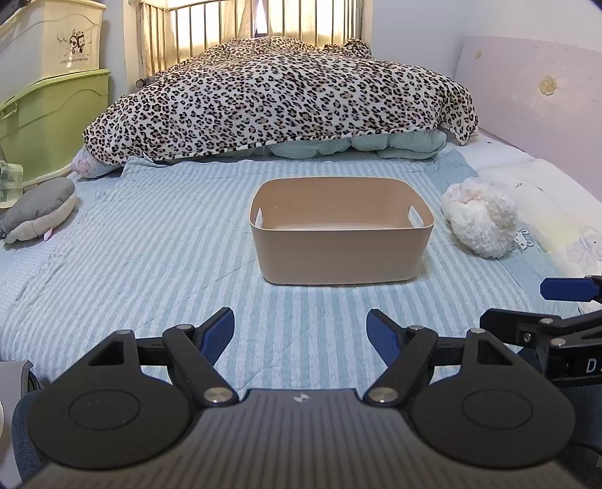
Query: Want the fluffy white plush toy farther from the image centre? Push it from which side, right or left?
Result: left
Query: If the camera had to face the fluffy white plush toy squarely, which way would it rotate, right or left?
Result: right
